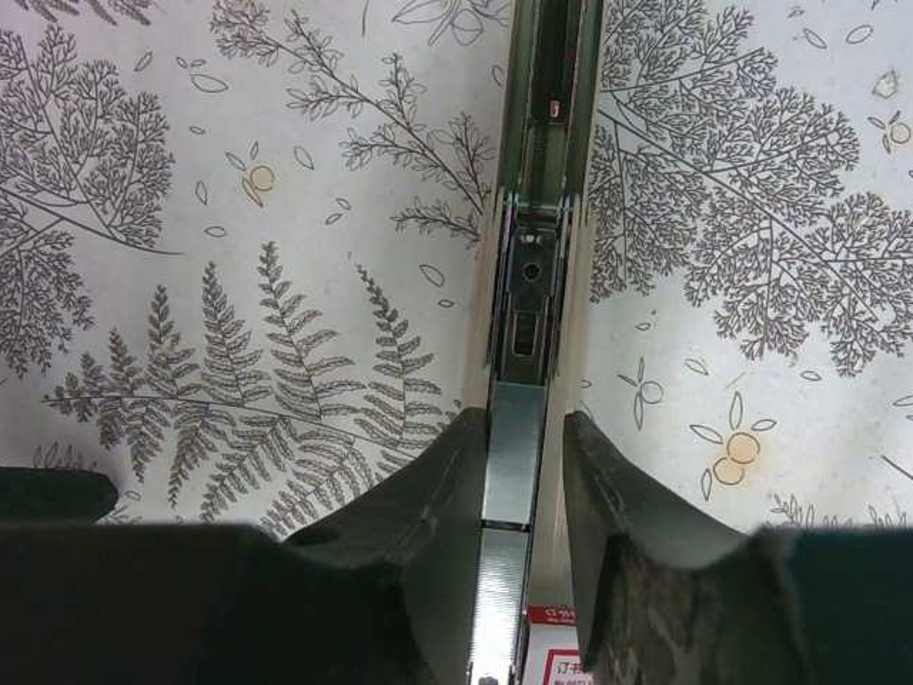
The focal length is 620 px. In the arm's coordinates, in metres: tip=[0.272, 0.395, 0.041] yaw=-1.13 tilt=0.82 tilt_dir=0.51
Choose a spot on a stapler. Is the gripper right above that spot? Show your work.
Stapler: pixel (522, 520)
Going straight down, the gripper lands at: (523, 424)
Gap right in the picture ≈ -0.001 m
Gap up in the picture ≈ -0.025 m
Picture right, in the arm's axes = (cos(yaw), sin(yaw)) = (cos(-1.13), sin(-1.13)) = (0.427, -0.904)
Picture up, in the arm's axes = (-sin(yaw), cos(yaw)) = (0.904, 0.427)
Move = gap right × picture right + gap up × picture up = -0.001 × (0.427, -0.904) + (-0.025) × (0.904, 0.427) = (-0.023, -0.010) m
Target = tip + move = (0.272, 0.395) + (-0.023, -0.010) = (0.249, 0.385) m
Distance to move = √((-0.023)² + (-0.010)²) = 0.025 m
Lined up (within 0.02 m)? 0.025 ≥ 0.02, so no
